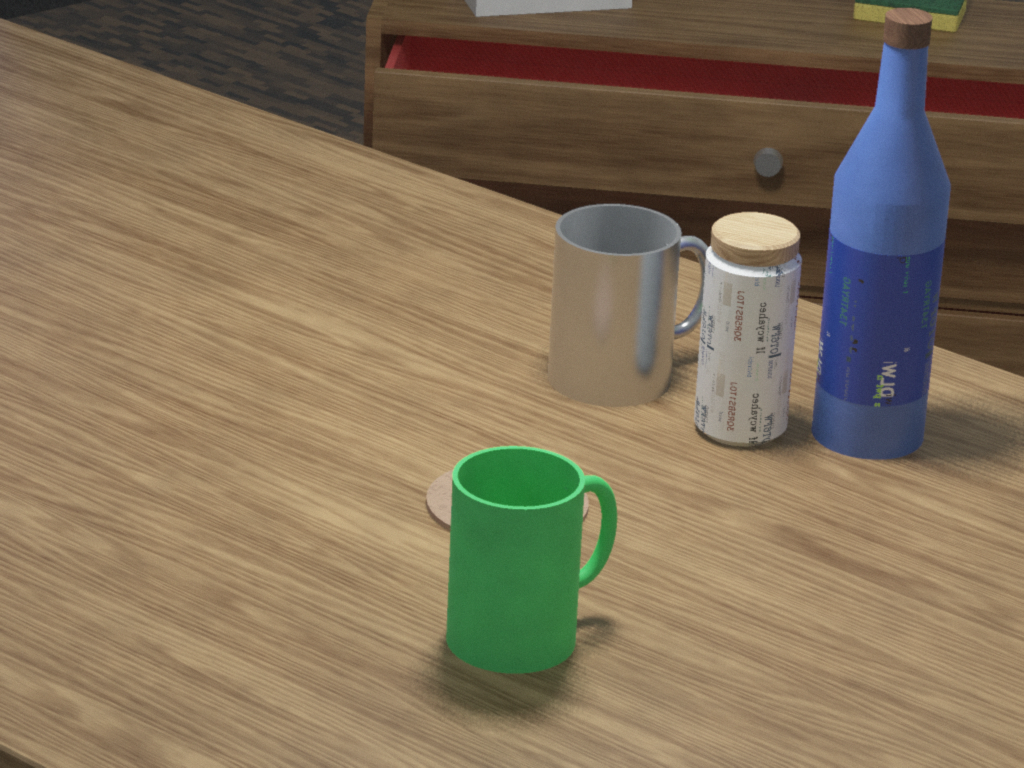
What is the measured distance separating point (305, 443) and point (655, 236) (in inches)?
11.38

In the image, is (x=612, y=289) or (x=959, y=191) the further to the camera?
(x=959, y=191)

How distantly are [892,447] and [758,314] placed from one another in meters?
0.134

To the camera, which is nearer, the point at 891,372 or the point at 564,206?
the point at 891,372

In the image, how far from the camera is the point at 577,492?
2.017 m

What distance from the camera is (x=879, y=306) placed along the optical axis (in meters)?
2.258

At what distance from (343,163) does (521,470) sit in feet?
2.300

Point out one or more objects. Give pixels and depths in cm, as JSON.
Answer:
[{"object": "mug", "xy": [520, 557], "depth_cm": 201.1}]

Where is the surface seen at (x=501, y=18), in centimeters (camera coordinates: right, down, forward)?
(-1.0, -35.7, 337.6)

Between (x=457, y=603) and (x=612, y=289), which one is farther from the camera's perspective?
(x=612, y=289)

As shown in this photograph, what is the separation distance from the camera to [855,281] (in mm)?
2258

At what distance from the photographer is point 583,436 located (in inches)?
91.39

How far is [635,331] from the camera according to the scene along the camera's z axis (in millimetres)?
2339

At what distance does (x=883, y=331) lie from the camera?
2.266 m

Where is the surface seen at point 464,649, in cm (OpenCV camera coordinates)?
(-2.8, 15.8, 205.2)

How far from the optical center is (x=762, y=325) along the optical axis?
227.2 centimetres

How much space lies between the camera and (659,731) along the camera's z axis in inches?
78.59

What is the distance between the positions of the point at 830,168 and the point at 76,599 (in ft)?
4.417
